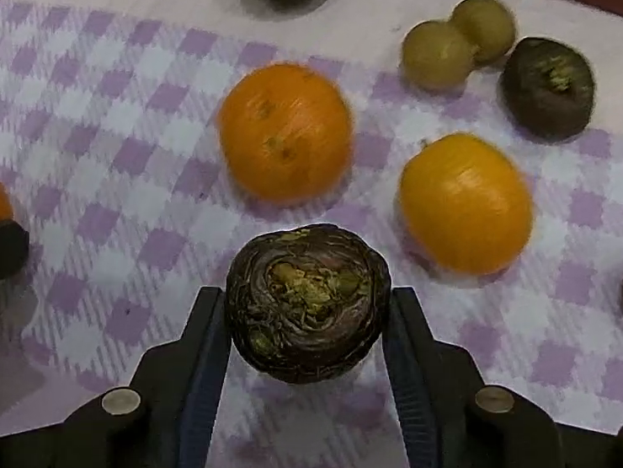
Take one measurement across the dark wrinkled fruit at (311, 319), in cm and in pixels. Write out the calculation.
True size ~ 3.5 cm
Edge pixels: (294, 229), (323, 380)
Size in pixels = sqrt((323 - 294)**2 + (380 - 229)**2) = 154 px
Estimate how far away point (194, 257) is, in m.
0.161
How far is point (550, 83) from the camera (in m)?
0.154
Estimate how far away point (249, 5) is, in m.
0.203
